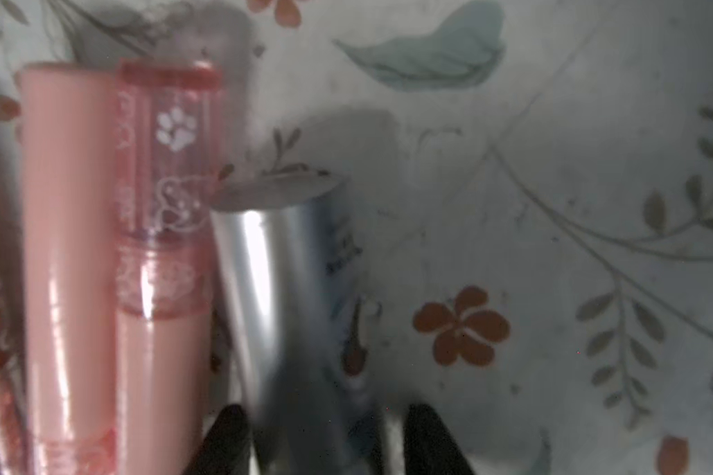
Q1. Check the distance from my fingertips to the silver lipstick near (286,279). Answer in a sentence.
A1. The gap from the gripper tips to the silver lipstick near (286,279) is around 42 mm.

